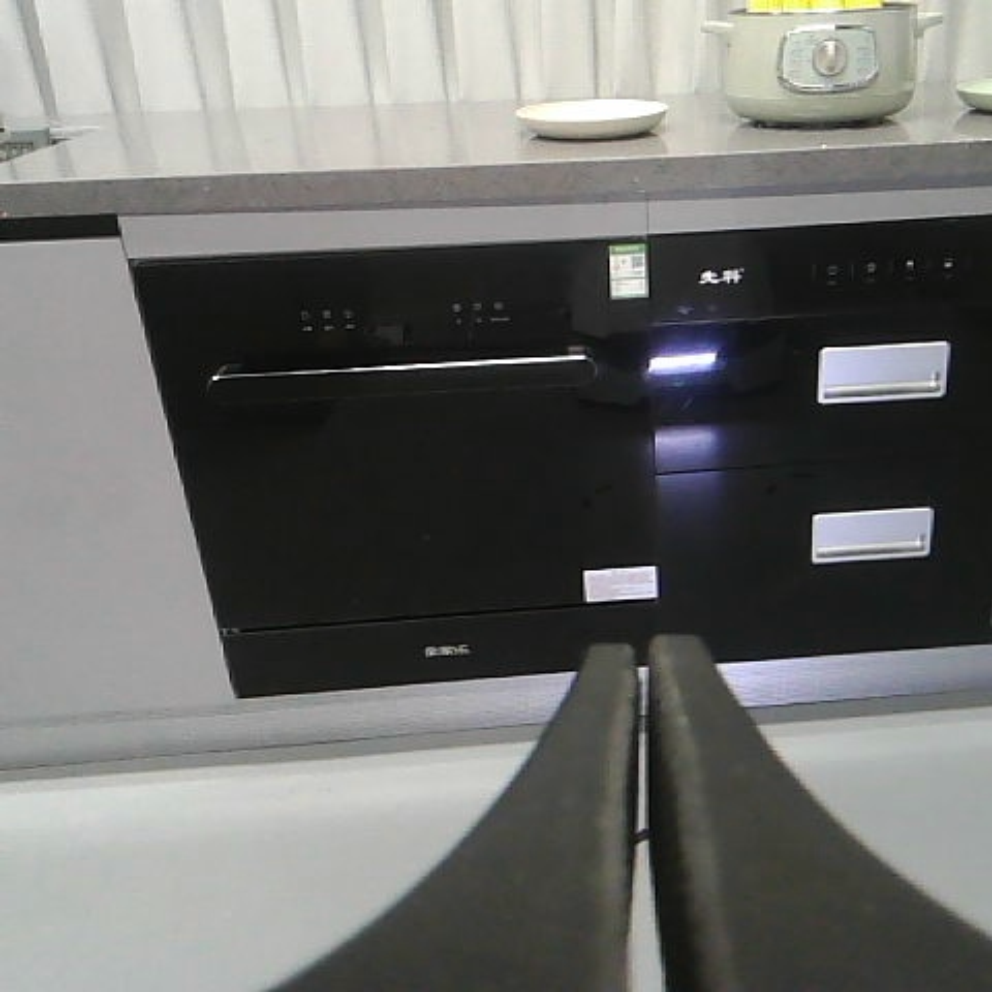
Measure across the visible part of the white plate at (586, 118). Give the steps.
True size ≈ 17.3 cm
Endpoints: (519, 118), (660, 118)
Size in pixels = 660 - 519 = 141 px
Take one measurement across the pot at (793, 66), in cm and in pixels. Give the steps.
True size ≈ 23.5 cm
Endpoints: (724, 70), (916, 60)
Size in pixels = √((916 - 724)² + (70 - 60)²) = 192 px
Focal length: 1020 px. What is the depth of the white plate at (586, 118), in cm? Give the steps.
Depth = focal length × true size / size in pixels = 1020 × 17.3 / 141 = 125.1 cm
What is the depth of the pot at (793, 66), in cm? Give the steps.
Depth = focal length × true size / size in pixels = 1020 × 23.5 / 192 = 124.8 cm
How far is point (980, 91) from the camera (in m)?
1.349
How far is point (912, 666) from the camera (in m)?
1.483
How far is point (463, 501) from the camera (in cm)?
129.9
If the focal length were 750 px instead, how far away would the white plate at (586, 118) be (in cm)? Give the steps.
Depth = focal length × true size / size in pixels = 750 × 17.3 / 141 = 92.0 cm
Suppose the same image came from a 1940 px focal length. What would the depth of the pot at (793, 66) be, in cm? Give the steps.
Depth = focal length × true size / size in pixels = 1940 × 23.5 / 192 = 237.4 cm
